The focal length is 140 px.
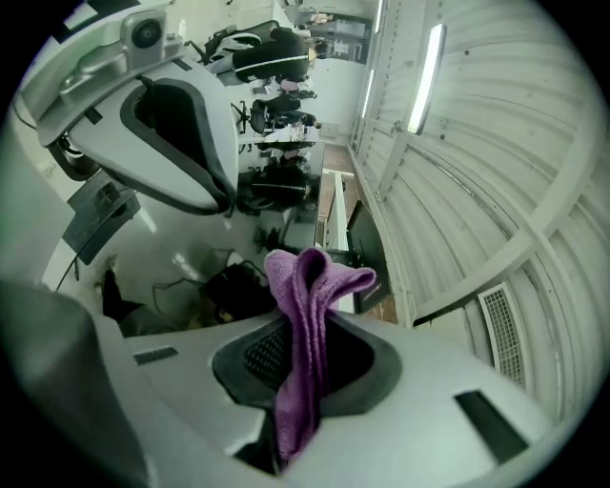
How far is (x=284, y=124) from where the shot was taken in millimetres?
2766

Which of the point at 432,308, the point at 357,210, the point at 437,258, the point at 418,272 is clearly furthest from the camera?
the point at 418,272

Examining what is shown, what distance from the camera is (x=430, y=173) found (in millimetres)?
1150

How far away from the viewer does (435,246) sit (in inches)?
41.09

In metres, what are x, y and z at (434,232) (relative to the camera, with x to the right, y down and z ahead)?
(1.170, -0.098, 1.079)

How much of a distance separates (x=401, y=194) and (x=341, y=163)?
203.1 centimetres

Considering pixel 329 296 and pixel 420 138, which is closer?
pixel 329 296

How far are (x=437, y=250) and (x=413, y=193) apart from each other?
31.66 inches

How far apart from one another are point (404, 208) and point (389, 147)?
1366 mm

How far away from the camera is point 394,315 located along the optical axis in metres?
1.00

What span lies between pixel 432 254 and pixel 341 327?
148.5 centimetres

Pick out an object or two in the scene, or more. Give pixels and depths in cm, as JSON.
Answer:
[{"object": "cloth", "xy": [308, 334], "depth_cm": 8.0}]

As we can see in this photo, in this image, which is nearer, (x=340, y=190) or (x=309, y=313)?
(x=309, y=313)

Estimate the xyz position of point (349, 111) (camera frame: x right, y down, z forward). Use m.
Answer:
(1.287, -4.092, 3.476)

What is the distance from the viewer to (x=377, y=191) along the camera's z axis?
210.2 centimetres

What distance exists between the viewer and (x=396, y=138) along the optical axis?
4.964 feet

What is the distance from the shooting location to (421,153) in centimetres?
126.7

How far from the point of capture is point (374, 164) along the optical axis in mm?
2806
